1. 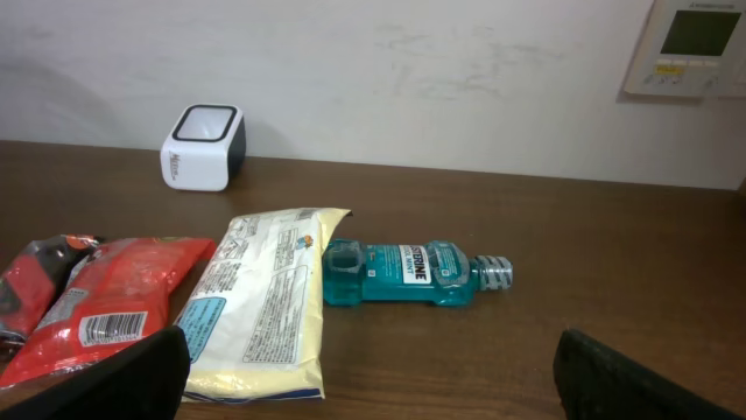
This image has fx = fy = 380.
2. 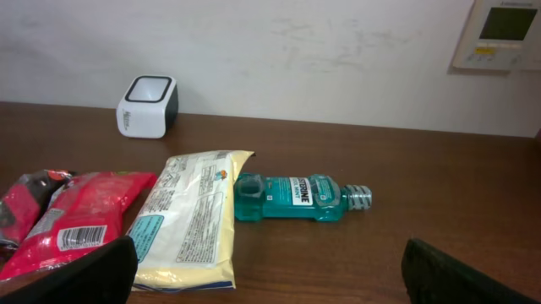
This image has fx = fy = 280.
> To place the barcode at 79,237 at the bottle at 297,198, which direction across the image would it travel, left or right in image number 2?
right
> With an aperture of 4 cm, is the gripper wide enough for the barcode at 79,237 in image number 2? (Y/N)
Y
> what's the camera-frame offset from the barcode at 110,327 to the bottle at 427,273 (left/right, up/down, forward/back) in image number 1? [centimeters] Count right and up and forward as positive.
23.5, 2.8, 6.8
